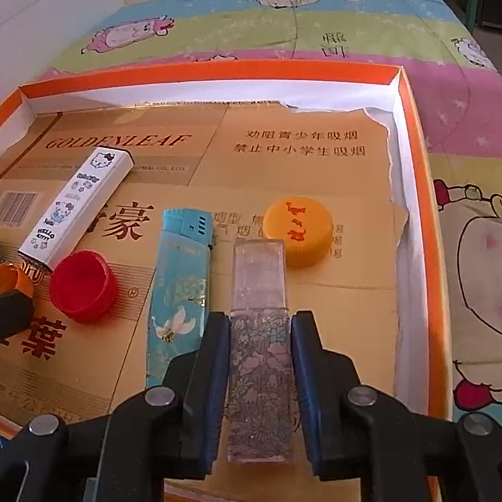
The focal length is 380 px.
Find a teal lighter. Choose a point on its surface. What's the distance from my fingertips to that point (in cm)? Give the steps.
Where the fingertips would meet: pixel (266, 329), depth ~ 12.9 cm
Teal lighter: pixel (180, 287), depth ~ 14.2 cm
Ahead = object depth - fingertip depth = 14.2 - 12.9 = 1.3 cm
Right of the fingertips ~ -3.3 cm
Down from the fingertips ~ -1.2 cm
Distance = sqrt(ahead**2 + right**2 + down**2) = sqrt(1.3**2 + (-3.3)**2 + (-1.2)**2) = 3.7 cm
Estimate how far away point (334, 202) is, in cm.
17.8
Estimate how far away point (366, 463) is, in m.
0.06
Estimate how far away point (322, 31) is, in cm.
33.5
